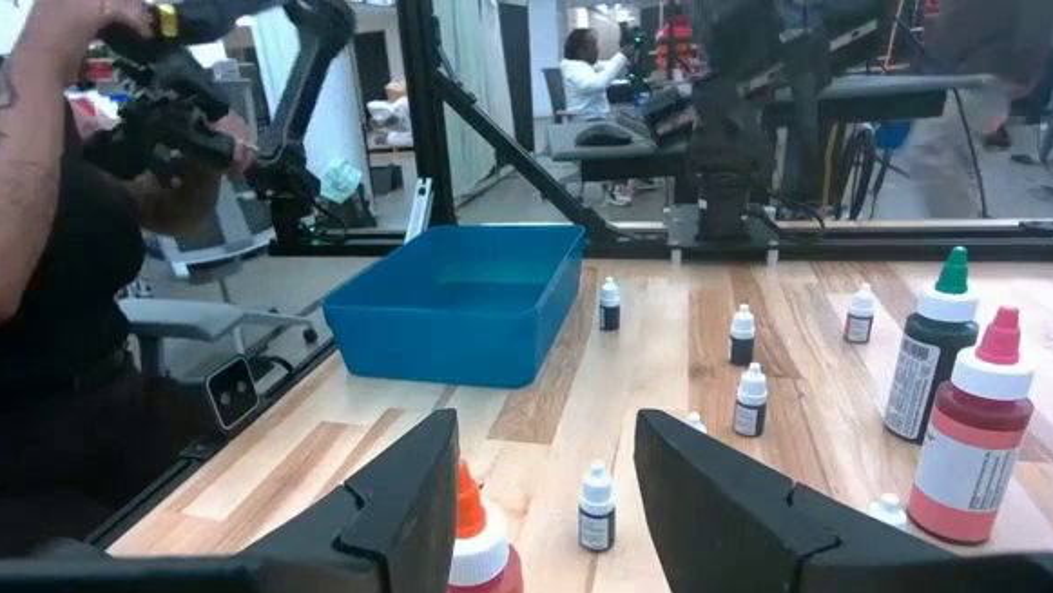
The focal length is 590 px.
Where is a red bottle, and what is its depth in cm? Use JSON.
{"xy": [983, 408], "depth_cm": 26.4}
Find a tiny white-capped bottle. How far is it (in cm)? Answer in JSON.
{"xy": [861, 309], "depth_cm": 48.7}
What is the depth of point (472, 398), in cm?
46.2
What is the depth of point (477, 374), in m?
0.471
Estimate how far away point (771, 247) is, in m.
0.668
